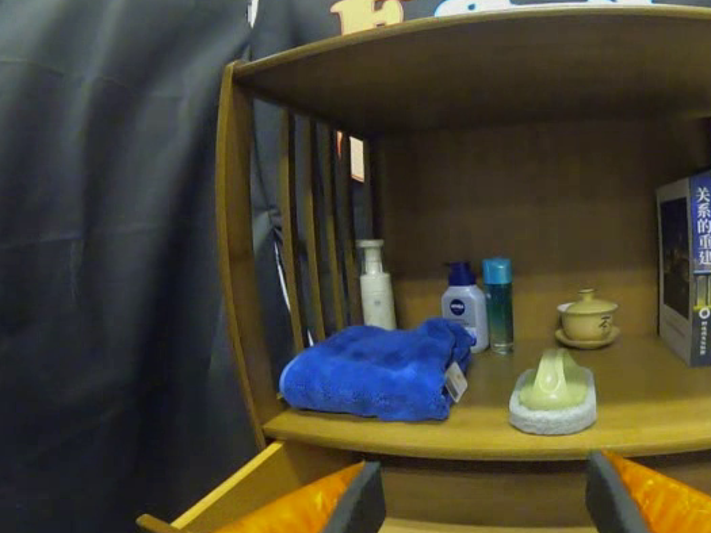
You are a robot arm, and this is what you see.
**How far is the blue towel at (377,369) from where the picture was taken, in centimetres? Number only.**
40.3

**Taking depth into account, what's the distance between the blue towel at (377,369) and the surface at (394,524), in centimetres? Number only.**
19.9

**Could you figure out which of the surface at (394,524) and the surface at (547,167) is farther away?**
surface at (547,167)

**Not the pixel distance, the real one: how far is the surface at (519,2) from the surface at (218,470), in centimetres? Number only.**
174.1

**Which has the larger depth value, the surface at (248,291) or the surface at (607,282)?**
surface at (607,282)

